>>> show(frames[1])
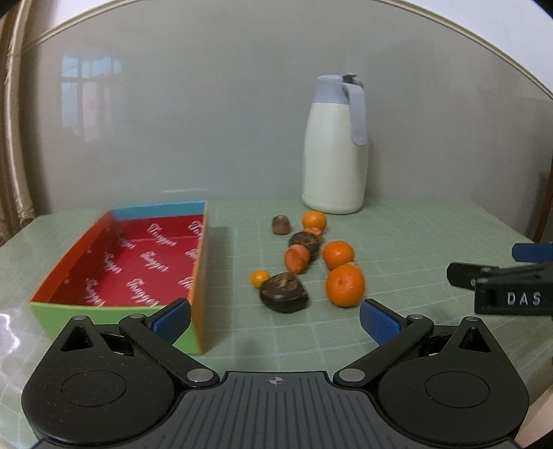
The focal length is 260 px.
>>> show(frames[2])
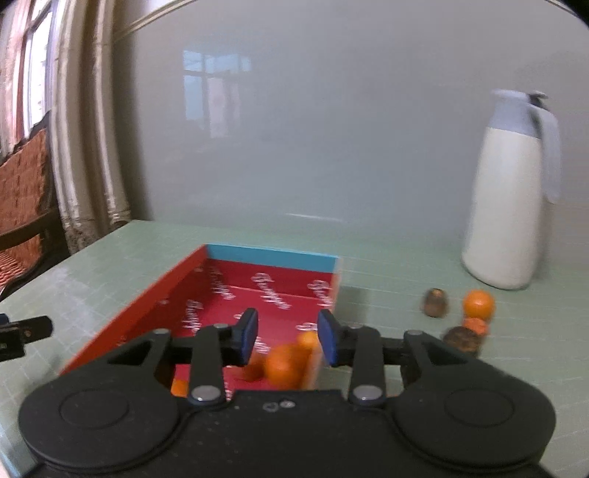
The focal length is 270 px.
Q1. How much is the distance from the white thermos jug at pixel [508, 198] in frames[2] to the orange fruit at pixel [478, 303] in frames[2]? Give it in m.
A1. 0.142 m

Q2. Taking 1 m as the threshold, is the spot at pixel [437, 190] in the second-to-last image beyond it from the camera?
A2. nope

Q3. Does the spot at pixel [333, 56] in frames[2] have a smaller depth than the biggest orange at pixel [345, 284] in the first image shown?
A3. nope

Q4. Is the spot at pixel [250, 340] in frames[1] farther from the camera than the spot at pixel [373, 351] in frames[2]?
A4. yep

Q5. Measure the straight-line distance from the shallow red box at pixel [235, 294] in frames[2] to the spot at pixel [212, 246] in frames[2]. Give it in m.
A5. 0.066 m

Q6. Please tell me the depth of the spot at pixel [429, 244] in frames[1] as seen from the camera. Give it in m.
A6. 0.389 m

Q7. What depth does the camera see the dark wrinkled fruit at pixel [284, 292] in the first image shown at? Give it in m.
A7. 0.249 m

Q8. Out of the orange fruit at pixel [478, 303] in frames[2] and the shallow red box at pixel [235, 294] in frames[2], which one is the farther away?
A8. the shallow red box

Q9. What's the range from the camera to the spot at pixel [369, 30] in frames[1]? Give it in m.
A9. 0.438 m

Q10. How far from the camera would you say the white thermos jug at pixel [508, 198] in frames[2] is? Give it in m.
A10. 0.257 m

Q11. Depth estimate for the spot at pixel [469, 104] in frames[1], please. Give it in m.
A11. 0.520 m

